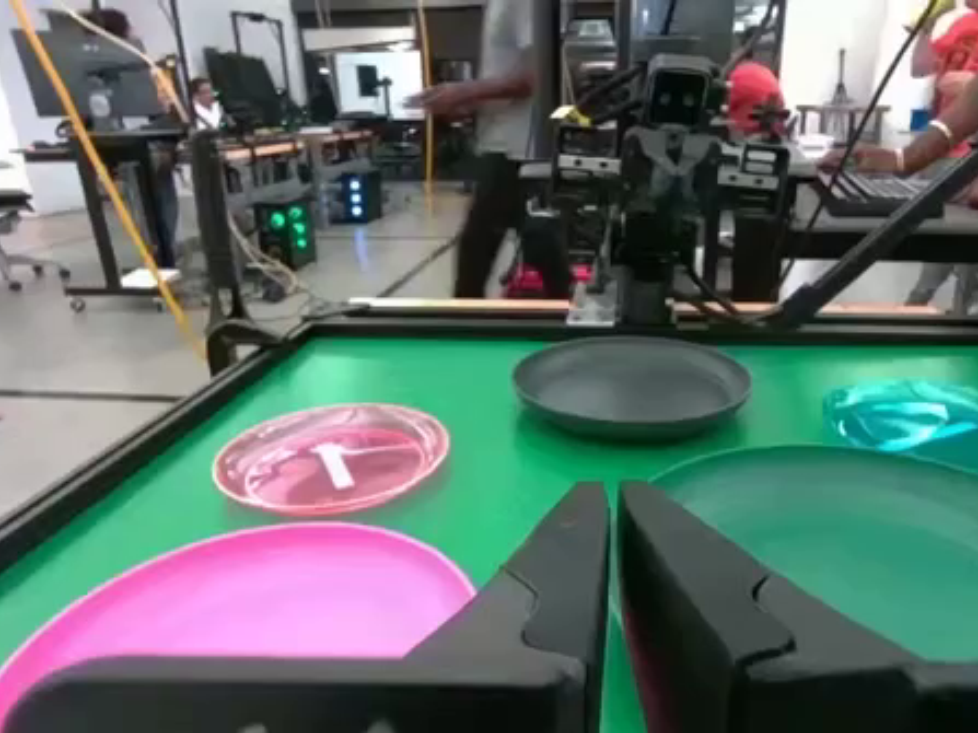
Hey, is the pink plate located at (335,458) within 900 mm of your fingertips right now? Return a boolean.
True
